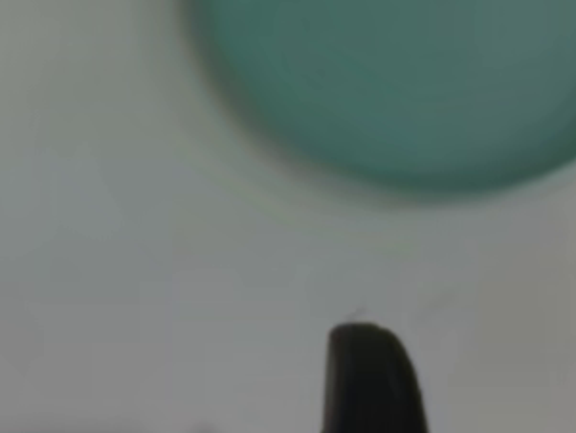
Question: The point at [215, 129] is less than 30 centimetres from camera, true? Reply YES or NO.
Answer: NO

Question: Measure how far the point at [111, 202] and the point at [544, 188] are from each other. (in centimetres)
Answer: approximately 17.4 centimetres

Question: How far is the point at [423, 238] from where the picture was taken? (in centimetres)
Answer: approximately 47.3 centimetres

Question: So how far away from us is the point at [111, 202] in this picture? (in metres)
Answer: approximately 0.458 metres

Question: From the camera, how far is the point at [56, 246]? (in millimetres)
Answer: approximately 451 millimetres

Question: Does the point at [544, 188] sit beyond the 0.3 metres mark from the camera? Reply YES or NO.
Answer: YES

